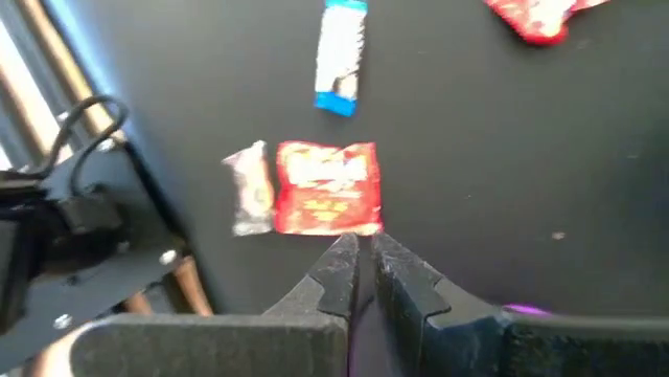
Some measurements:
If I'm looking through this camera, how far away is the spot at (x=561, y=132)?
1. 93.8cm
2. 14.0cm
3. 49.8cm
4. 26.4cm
4
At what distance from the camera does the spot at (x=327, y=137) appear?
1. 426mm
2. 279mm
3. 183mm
2
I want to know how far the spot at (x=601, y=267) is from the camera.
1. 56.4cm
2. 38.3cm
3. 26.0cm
3
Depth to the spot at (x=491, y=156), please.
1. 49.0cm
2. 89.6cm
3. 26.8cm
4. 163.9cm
3
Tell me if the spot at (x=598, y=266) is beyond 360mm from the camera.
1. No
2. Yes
1
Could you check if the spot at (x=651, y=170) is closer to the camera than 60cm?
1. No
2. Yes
2
